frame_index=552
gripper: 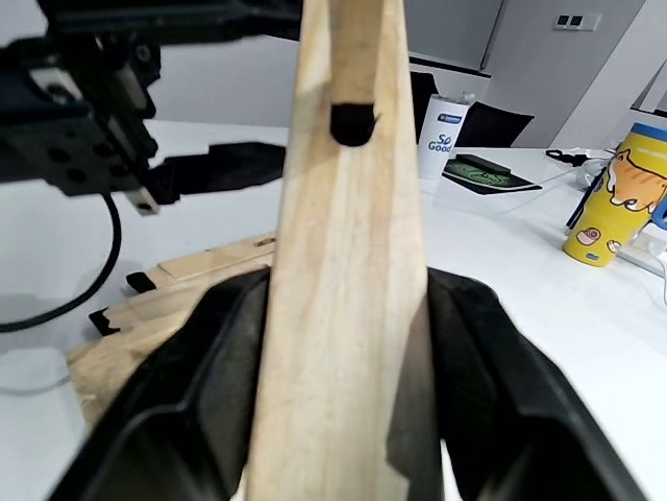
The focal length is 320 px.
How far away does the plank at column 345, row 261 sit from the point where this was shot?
84 mm
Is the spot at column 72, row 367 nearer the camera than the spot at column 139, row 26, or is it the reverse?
The spot at column 139, row 26
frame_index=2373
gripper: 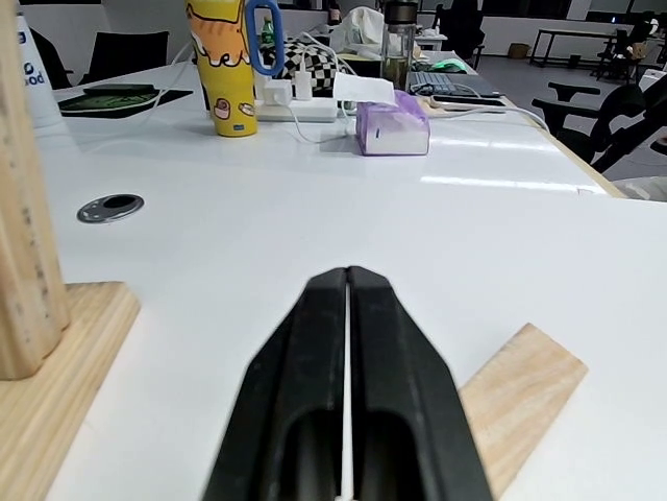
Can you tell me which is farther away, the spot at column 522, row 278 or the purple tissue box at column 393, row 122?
The purple tissue box at column 393, row 122
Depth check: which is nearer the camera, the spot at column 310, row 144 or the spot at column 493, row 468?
The spot at column 493, row 468
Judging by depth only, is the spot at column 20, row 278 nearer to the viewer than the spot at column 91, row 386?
Yes
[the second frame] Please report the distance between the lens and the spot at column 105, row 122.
585 mm
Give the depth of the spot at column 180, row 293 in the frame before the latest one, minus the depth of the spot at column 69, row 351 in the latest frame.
112 mm
